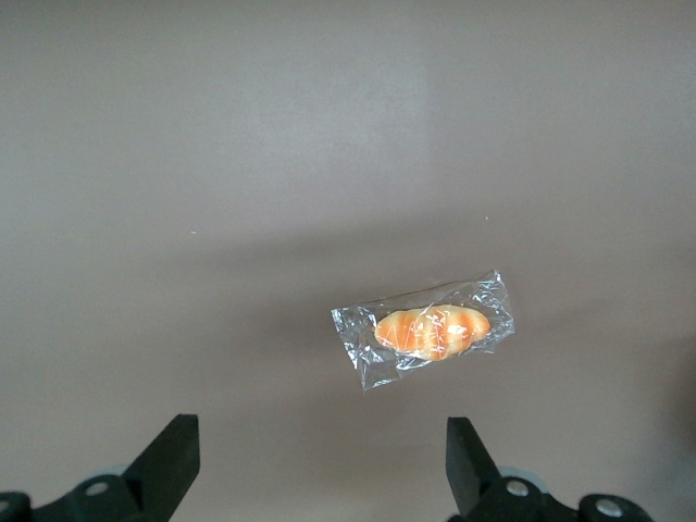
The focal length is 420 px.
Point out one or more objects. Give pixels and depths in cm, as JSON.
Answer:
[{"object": "wrapped bread roll", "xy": [429, 330], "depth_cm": 47.0}]

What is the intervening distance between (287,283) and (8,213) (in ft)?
1.026

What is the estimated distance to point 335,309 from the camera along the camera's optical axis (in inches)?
19.53

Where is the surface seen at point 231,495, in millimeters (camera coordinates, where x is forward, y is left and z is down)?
(545, 156, 297)

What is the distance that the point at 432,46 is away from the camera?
17.32 inches

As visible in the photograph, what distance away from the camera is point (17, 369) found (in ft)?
1.629

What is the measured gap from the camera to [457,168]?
1.538 feet

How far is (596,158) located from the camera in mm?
472

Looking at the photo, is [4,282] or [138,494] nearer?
[138,494]

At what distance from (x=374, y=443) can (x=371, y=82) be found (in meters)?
0.431

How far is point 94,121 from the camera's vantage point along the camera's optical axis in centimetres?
44.2

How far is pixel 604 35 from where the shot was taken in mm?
445

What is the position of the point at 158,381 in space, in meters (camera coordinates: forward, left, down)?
(0.508, 0.233, 0.138)

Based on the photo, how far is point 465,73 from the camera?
44.7cm

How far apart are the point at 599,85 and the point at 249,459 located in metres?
0.602

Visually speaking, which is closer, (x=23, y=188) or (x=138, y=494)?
(x=138, y=494)

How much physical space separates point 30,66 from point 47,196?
130mm

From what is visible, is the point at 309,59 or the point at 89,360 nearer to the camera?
the point at 309,59
